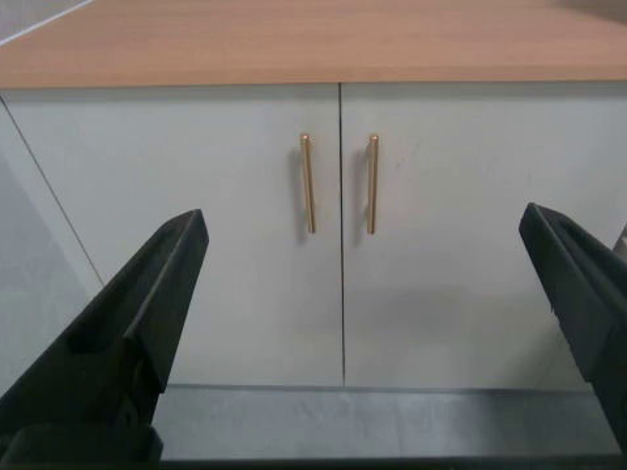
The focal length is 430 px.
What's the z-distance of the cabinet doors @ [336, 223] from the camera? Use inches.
23.8
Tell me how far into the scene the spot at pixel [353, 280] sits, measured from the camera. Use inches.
26.6
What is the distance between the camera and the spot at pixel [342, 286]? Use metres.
0.686
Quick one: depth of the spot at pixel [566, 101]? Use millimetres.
466
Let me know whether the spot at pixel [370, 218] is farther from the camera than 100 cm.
no
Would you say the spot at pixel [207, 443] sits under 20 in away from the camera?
no
